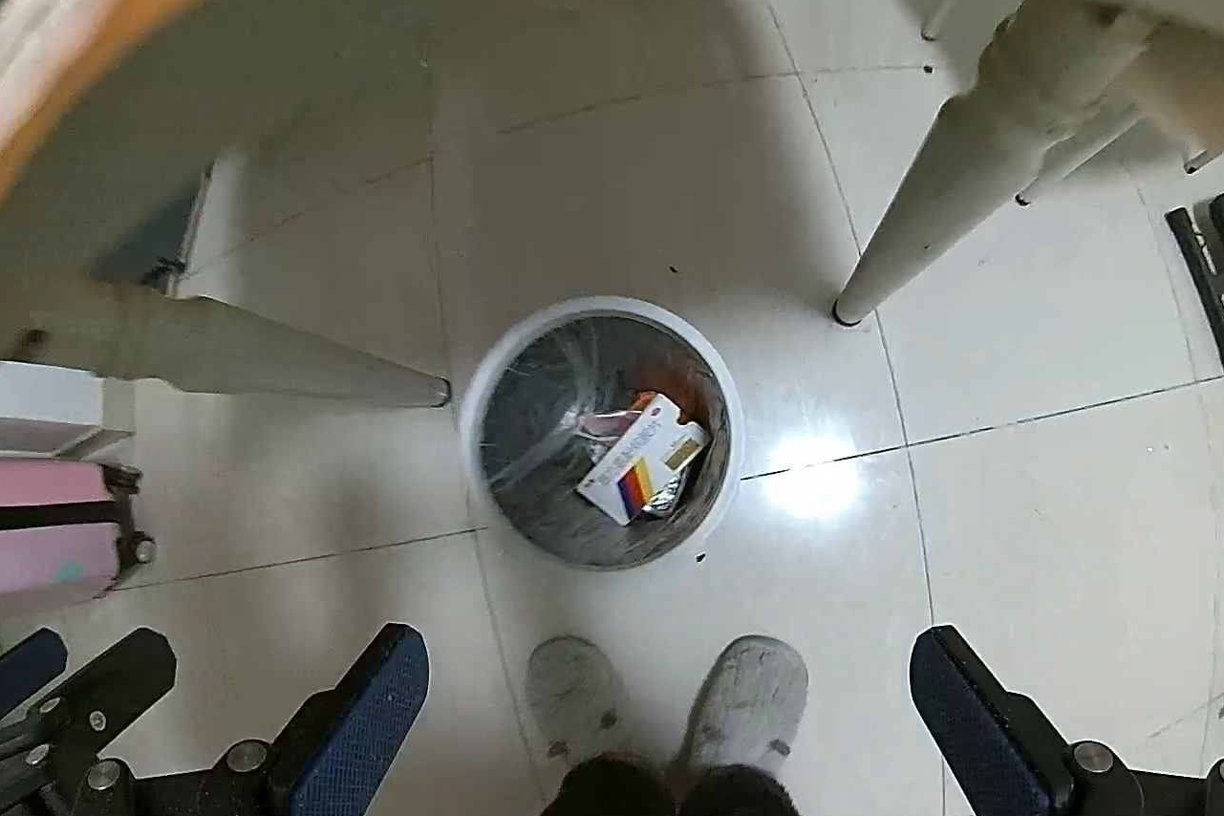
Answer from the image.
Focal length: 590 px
The true width of the toothpaste box is 6.8 cm.
Judging from the image, the toothpaste box is about 12.4 cm long.
The toothpaste box is at a depth of 57.8 cm.
